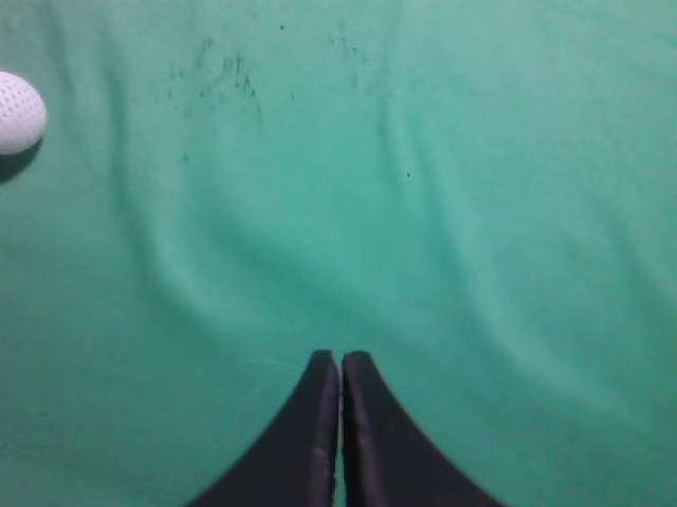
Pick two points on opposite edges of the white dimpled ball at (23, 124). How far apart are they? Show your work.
Physical size ≈ 3.5 cm
Edge pixels: (23, 79), (23, 151)
Apparent size = 151 - 79 = 72 px
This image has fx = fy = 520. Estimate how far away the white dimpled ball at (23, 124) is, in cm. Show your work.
Depth = focal length * physical size / apparent size = 520 * 3.5 / 72 = 25.3 cm
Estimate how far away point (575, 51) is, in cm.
30.3
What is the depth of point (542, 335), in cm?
26.4
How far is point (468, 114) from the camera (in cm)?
29.2
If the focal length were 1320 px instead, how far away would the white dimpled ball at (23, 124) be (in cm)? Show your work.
Depth = focal length * physical size / apparent size = 1320 * 3.5 / 72 = 64.2 cm
